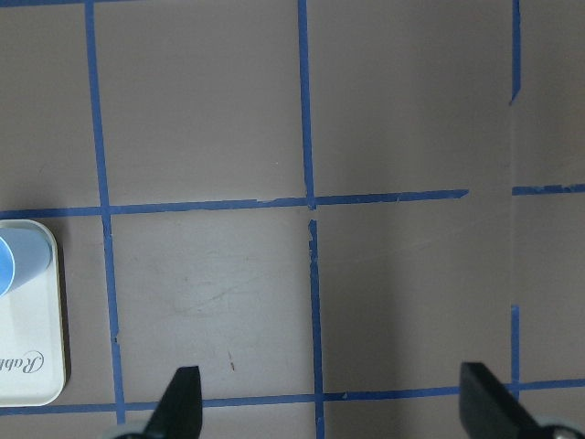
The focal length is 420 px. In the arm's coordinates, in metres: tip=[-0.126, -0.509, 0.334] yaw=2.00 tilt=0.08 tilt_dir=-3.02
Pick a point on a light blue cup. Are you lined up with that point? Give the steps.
Light blue cup: at (25, 251)
Going straight down, the gripper lands at: (301, 258)
Offset right in the image ≈ -0.287 m
Offset up in the image ≈ 0.025 m
Image right, in the arm's axes = (cos(yaw), sin(yaw)) = (cos(2.00), sin(2.00)) = (-0.416, 0.909)
Image up, in the arm's axes = (-sin(yaw), cos(yaw)) = (-0.909, -0.416)
Move = offset right * image right + offset up * image up = -0.287 * (-0.416, 0.909) + 0.025 * (-0.909, -0.416) = (0.097, -0.271) m
New position = tip + move = (-0.126, -0.509) + (0.097, -0.271) = (-0.029, -0.780) m
Length of the move = sqrt(0.097^2 + (-0.271)^2) = 0.288 m
Lined up (within 0.02 m)? 0.288 >= 0.02, so no
